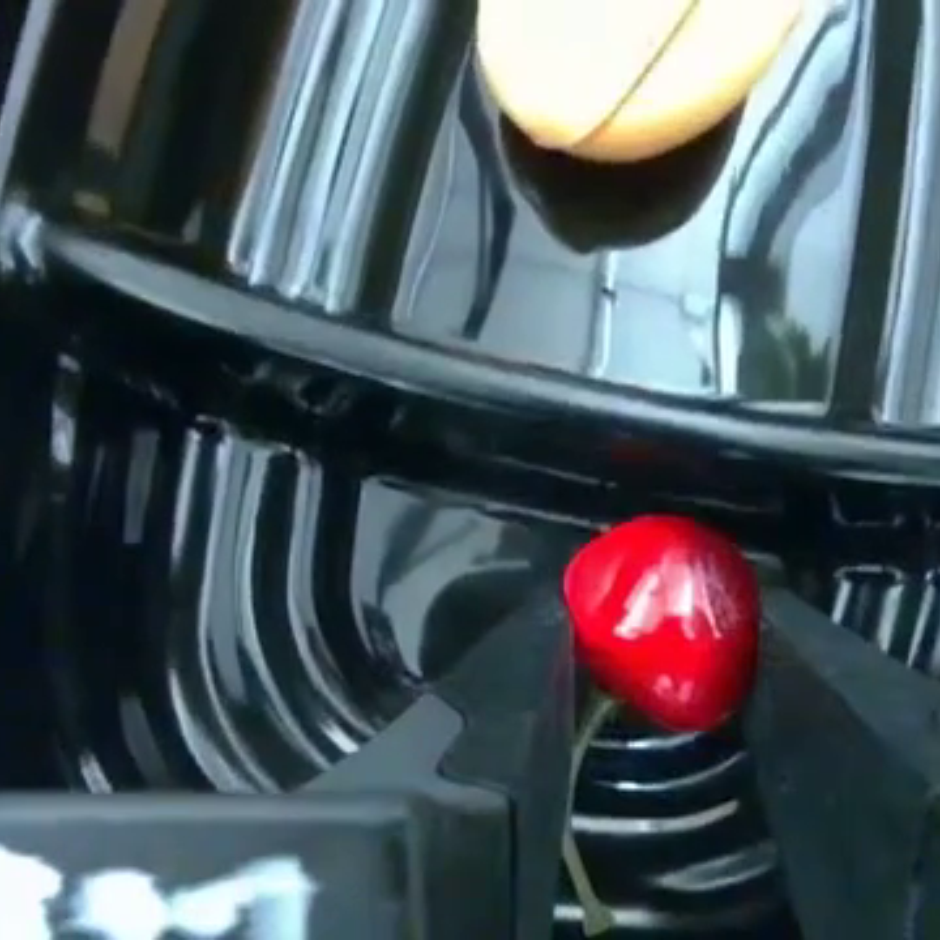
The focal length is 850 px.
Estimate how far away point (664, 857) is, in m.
0.131
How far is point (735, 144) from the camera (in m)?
0.147
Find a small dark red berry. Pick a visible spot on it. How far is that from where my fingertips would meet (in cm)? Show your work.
Where the fingertips would meet: pixel (654, 616), depth ≈ 10.9 cm
Small dark red berry: pixel (664, 620), depth ≈ 9.9 cm
Forward = object depth - fingertip depth = 9.9 - 10.9 = -1.0 cm
Right of the fingertips ≈ 0.0 cm
Down from the fingertips ≈ -0.1 cm
Straight-line distance = √(forward² + right² + down²) = √((-1.0)² + 0.0² + (-0.1)²) = 1.0 cm
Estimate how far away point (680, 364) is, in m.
0.142
